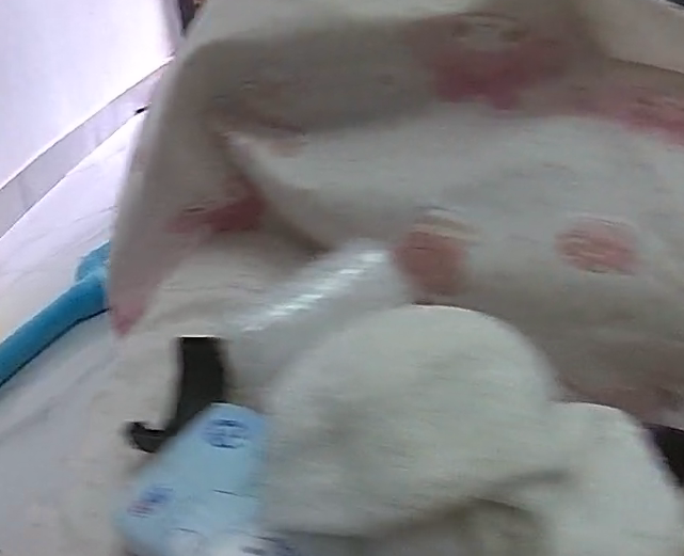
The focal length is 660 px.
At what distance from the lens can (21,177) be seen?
56.98 inches

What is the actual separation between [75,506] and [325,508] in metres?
0.107

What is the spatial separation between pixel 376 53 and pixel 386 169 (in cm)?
5.6

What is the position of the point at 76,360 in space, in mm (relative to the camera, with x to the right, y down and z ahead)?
(-418, 118, 971)

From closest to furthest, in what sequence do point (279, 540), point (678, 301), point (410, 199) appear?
point (279, 540)
point (678, 301)
point (410, 199)

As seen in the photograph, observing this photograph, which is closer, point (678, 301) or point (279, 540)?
point (279, 540)

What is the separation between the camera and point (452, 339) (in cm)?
14.7

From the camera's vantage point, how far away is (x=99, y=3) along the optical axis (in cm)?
173.6

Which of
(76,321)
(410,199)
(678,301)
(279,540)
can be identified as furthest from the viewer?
(76,321)

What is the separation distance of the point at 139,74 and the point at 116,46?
0.552ft

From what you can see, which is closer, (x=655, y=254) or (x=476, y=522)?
(x=476, y=522)

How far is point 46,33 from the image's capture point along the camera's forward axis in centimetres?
150.5

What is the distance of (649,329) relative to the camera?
19.6 cm

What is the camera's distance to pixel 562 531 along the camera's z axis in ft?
0.461

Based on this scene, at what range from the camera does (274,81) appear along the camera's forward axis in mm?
297

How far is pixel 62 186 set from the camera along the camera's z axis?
1.573 m

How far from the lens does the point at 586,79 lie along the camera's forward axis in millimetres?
268

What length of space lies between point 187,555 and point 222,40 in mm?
228

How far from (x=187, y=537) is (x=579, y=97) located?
0.228 m

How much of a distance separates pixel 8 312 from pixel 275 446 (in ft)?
3.690

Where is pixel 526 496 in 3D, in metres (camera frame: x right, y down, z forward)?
(0.040, 0.045, 0.130)

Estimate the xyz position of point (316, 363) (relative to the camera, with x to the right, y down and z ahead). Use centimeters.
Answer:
(-0.6, 2.1, 16.4)

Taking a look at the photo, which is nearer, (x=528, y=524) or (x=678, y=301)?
(x=528, y=524)
